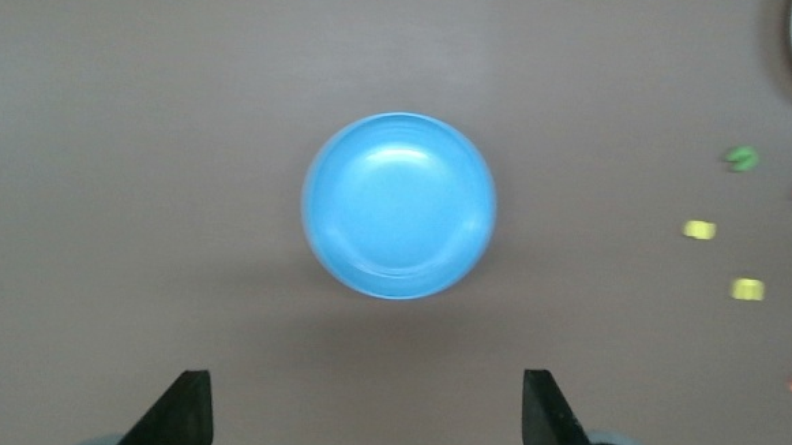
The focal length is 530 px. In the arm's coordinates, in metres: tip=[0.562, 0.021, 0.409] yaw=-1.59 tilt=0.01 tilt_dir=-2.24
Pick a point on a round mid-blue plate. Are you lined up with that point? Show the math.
Round mid-blue plate: at (400, 190)
Where the gripper would land: (389, 203)
Offset right in the picture: about 0.012 m
Offset up in the picture: about 0.014 m
Picture right, in the arm's axes = (cos(yaw), sin(yaw)) = (cos(-1.59), sin(-1.59)) = (-0.019, -1.000)
Picture up, in the arm's axes = (-sin(yaw), cos(yaw)) = (1.000, -0.019)
Move = offset right * picture right + offset up * picture up = 0.012 * (-0.019, -1.000) + 0.014 * (1.000, -0.019) = (0.014, -0.012) m
New position = tip + move = (0.562, 0.021) + (0.014, -0.012) = (0.576, 0.009) m
Length of the move = sqrt(0.014^2 + (-0.012)^2) = 0.018 m
Lined up (within 0.02 m)? 0.018 < 0.02, so yes
